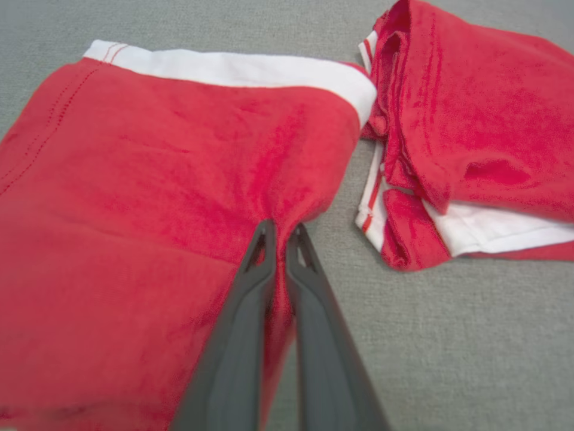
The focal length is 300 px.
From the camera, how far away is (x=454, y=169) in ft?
0.45

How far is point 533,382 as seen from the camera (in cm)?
13.4

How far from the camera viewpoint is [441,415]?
0.13 metres

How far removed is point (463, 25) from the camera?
169 mm

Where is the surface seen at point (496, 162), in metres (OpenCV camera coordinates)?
(0.104, -0.027, 0.145)

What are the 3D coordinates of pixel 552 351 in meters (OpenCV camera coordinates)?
(0.129, 0.066, 0.139)

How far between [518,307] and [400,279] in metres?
0.06

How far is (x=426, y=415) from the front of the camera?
12.8 cm

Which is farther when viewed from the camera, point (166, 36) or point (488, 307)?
point (166, 36)

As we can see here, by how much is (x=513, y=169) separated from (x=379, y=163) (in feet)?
0.22

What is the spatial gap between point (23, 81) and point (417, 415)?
0.31 metres

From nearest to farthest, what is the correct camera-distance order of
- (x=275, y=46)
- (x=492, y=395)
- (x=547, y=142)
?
(x=492, y=395)
(x=547, y=142)
(x=275, y=46)

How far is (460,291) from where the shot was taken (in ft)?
0.48

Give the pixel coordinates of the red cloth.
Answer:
[142, 198]

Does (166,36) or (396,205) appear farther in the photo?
(166,36)

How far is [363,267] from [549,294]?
0.10 metres

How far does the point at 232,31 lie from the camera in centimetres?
22.4

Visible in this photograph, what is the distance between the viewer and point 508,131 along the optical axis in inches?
6.17
